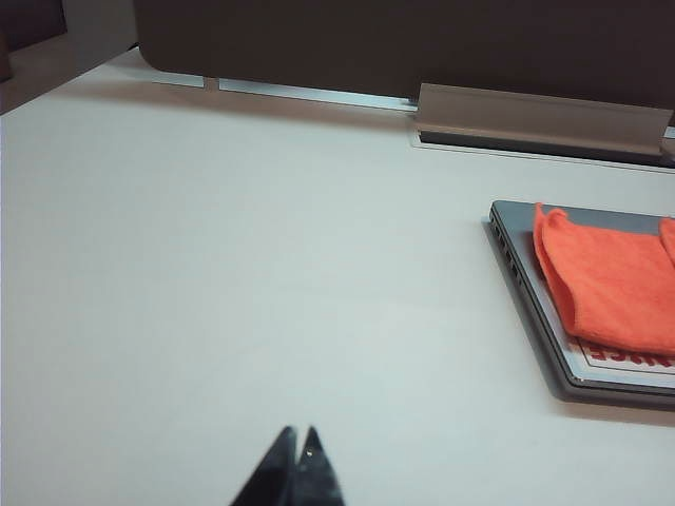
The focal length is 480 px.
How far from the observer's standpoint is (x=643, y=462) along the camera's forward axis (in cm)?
25.8

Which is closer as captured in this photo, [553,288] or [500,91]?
[553,288]

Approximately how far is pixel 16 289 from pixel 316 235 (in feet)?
0.747

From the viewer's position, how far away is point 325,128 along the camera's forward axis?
68.1 centimetres

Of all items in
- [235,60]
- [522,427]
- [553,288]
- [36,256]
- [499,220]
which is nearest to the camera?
[522,427]

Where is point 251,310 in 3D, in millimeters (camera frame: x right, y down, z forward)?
(-67, 39, 335)

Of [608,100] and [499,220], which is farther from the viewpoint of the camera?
[608,100]

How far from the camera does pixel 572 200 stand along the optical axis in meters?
0.544

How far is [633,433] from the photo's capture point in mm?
274

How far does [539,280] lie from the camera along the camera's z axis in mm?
360

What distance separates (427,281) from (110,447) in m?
0.244

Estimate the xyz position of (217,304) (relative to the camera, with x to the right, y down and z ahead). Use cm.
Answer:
(-9.1, 3.5, 33.8)

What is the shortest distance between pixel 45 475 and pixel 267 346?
13.1 centimetres

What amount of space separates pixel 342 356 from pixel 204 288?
0.119 metres

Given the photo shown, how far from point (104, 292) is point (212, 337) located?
9.3 cm

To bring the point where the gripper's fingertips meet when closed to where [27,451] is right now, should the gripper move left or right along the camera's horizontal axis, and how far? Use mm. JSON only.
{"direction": "left", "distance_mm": 146}

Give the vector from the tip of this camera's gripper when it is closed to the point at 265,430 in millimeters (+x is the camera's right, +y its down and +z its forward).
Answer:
(-34, 56, 160)

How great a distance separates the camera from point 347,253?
0.408 metres

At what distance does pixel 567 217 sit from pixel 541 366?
7.43 inches

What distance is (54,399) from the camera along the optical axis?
0.260 meters

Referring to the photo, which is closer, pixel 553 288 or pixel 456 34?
pixel 553 288

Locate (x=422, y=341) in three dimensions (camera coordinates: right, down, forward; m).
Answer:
(0.051, 0.059, 0.324)

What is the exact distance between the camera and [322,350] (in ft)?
1.011

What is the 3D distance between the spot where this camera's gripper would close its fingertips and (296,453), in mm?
165

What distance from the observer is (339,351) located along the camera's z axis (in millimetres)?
308

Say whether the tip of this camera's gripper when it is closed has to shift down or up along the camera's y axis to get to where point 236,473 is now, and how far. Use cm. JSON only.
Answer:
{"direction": "down", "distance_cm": 6.9}

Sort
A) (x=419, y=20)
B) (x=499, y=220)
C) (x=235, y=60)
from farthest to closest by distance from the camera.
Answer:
1. (x=235, y=60)
2. (x=419, y=20)
3. (x=499, y=220)
